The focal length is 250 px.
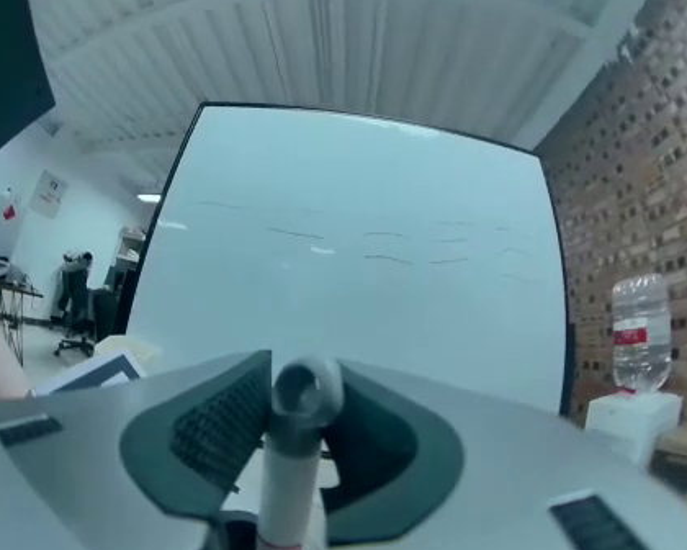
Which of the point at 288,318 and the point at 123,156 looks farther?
the point at 123,156

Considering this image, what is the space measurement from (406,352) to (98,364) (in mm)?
554

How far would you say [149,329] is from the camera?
0.487 metres

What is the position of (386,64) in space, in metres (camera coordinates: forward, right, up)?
(1.468, 0.401, 1.550)

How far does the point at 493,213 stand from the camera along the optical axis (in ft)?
2.147

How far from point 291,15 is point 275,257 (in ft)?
5.692

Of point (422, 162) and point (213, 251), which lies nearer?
point (213, 251)

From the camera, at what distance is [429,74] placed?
152.2 cm

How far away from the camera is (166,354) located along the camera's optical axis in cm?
48.5

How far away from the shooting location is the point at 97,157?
2.421m

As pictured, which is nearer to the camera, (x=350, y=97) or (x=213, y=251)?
(x=213, y=251)

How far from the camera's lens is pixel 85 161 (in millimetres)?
2280

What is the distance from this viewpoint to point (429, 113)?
6.402ft

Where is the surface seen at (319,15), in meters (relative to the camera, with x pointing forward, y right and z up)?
(1.072, -0.071, 1.668)

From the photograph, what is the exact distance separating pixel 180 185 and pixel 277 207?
28.8cm

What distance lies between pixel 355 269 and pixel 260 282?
219 mm

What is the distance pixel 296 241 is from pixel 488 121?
241.1 cm

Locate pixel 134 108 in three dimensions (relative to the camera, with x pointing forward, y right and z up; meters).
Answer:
(1.768, -2.349, 1.847)

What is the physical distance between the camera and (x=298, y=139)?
0.611m

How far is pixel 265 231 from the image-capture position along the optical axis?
55.9 centimetres

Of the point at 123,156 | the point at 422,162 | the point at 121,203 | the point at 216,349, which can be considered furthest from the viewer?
the point at 121,203

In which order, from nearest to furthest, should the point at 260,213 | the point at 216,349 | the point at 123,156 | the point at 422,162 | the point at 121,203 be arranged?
the point at 216,349, the point at 260,213, the point at 422,162, the point at 123,156, the point at 121,203

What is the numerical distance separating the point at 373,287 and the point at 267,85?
2125 millimetres
